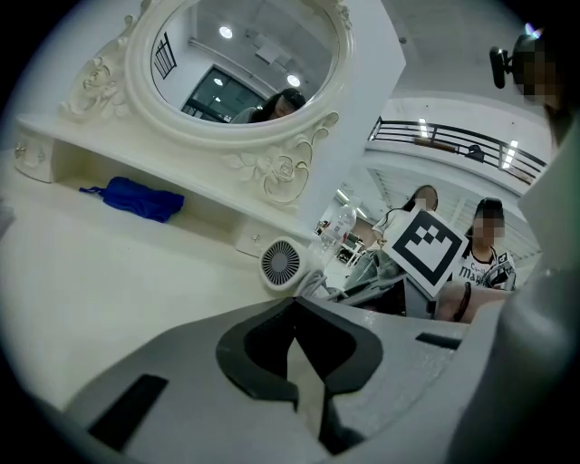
Weighing the spot at pixel 405,136 against the spot at pixel 238,134 for camera distance, the nearer is the spot at pixel 238,134.
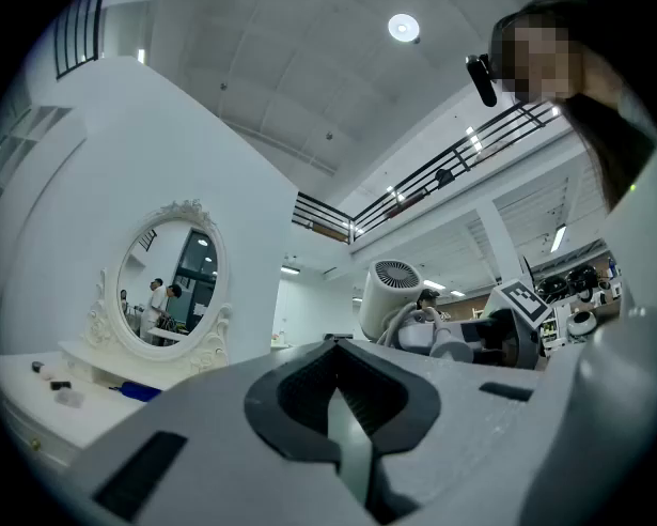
Weighing the spot at pixel 411,217 against the spot at pixel 253,140 for camera distance, the nearer is the spot at pixel 411,217.
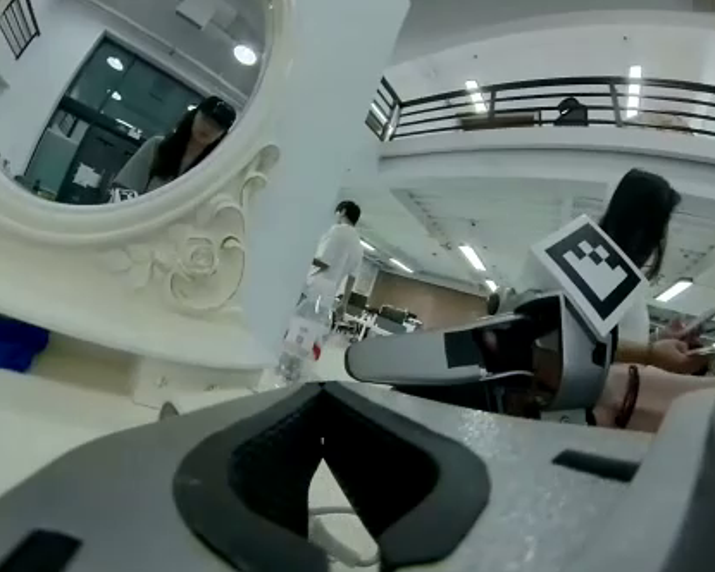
Weighing the spot at pixel 140,231 against the spot at pixel 464,42 for camera distance, the nearer is the spot at pixel 140,231.
